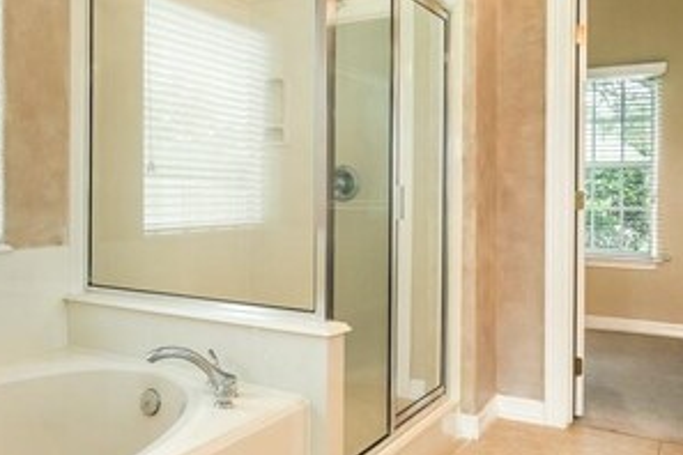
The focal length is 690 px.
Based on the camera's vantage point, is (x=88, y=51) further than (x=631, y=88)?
No

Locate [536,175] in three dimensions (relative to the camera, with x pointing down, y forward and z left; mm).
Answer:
(-241, 3396, -842)

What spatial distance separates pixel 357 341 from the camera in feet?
8.24

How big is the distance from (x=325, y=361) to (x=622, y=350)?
11.6 ft

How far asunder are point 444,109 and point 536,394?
1.36m

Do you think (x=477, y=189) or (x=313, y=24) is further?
(x=477, y=189)

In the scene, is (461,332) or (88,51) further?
(461,332)

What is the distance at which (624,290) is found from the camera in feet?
18.9

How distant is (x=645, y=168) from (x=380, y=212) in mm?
3652

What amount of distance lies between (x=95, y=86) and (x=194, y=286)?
0.85m

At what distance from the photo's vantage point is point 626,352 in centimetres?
501

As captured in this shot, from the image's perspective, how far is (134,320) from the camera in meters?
2.34

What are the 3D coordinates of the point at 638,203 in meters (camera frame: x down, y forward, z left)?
(-0.20, 5.74, -2.11)

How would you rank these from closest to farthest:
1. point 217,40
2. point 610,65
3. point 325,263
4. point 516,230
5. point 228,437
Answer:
point 228,437 < point 325,263 < point 217,40 < point 516,230 < point 610,65

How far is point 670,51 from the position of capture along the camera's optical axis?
552 centimetres

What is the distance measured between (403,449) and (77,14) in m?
1.99

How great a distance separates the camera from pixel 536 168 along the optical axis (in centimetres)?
339

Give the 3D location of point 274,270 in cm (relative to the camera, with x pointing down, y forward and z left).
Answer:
(15, 250, 25)

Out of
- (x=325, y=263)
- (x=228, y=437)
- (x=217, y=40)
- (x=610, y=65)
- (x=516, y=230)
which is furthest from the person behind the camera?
(x=610, y=65)

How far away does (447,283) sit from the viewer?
127 inches

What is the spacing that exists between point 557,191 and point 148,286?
1876 mm

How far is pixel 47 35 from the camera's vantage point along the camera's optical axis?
2290 mm

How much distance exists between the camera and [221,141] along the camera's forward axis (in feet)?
9.65
